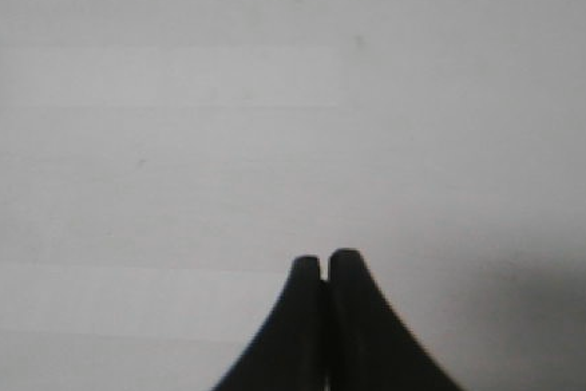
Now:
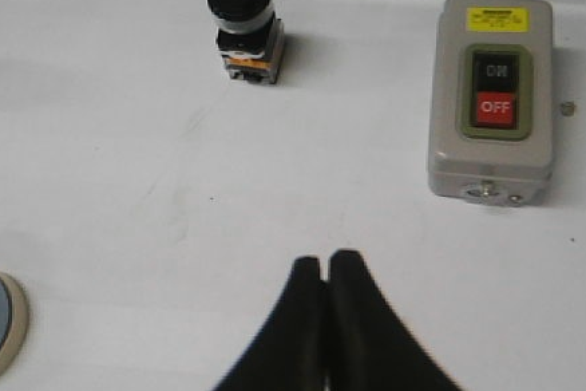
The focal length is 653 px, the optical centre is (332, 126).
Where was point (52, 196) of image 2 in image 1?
out of view
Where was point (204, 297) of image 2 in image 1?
[138, 33]
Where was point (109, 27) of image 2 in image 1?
out of view
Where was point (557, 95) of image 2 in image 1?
out of view
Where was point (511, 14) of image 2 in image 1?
out of view
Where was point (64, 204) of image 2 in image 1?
out of view
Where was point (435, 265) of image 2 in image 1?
out of view
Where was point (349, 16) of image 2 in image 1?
out of view
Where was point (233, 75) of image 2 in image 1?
out of view
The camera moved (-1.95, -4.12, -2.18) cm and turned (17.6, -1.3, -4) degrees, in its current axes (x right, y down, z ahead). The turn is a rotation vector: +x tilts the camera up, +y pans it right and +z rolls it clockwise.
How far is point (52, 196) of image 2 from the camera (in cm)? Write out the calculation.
In image 1: out of view, so can't triangulate
Estimated depth ≈ 36.8 cm
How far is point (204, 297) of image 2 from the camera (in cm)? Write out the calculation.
In image 1: (138, 33)
Lens distortion: small
Without the rotation = (138, 33) rotated by (-17.6, 1.3, 4) degrees = (154, 222)
Disparity in y = 222 − 297 = -75 px
Pixels from centre = 222 − 126 = 96 px
Depth = (focal length × move down − pixels from centre × move ahead) / disparity = (653 × (-4.12) − 96 × (-2.18)) / (-75) = (-2690.36 − (-209.28)) / (-75) = -2481.08 / (-75) = 33.1 cm
